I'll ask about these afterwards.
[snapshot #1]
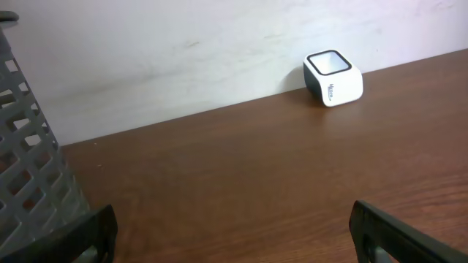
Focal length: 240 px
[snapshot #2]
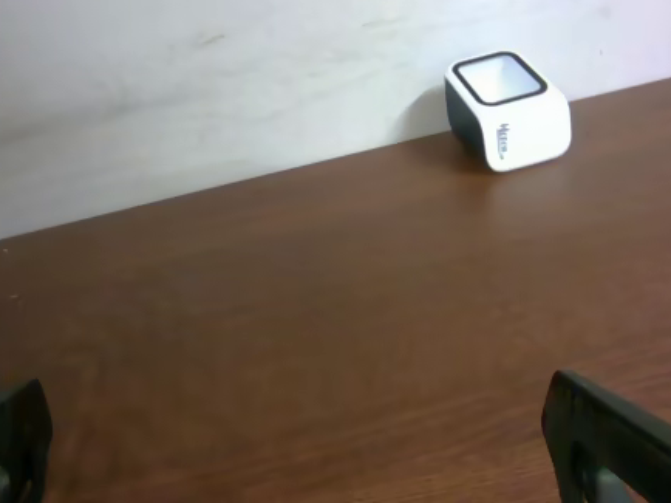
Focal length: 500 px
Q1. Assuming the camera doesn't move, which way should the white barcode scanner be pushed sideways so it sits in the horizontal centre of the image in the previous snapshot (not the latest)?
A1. left

